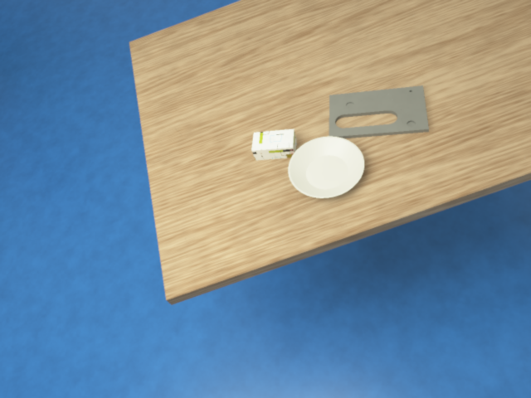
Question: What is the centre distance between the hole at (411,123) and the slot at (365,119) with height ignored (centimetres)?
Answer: 9.4

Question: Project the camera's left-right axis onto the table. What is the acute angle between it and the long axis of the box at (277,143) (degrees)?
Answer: 5

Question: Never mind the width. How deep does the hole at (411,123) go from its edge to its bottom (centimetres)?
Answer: 0.4

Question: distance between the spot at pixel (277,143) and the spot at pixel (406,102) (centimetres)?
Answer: 28.9

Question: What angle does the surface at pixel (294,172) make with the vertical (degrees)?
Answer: 53

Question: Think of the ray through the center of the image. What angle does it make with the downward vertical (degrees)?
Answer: 35

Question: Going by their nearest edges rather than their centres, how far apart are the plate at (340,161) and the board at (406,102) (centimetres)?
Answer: 1.9

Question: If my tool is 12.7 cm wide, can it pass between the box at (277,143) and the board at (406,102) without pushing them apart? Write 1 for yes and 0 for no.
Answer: 0

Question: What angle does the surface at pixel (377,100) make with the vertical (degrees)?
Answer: 90

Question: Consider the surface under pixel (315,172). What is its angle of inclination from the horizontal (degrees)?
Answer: 0

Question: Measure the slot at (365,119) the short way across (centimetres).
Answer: 3.8

